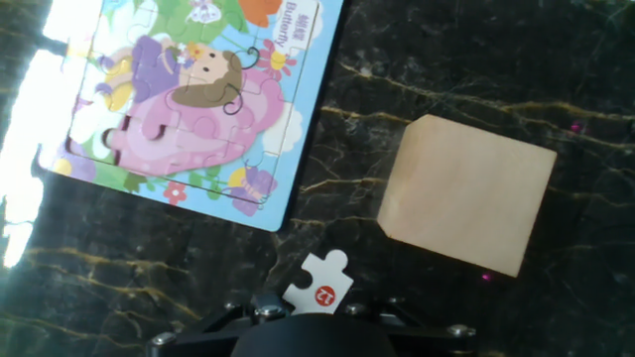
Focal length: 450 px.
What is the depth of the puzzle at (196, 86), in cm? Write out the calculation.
Real size ≈ 14.7 cm
Opposite edges: (68, 54), (310, 116)
Size in the image = √((310 - 68)² + (116 - 54)²) = 250 px
Depth = focal length · real size / size in the image = 450 · 14.7 / 250 = 26.5 cm
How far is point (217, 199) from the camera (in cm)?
26.1
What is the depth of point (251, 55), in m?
0.259
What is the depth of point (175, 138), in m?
0.261
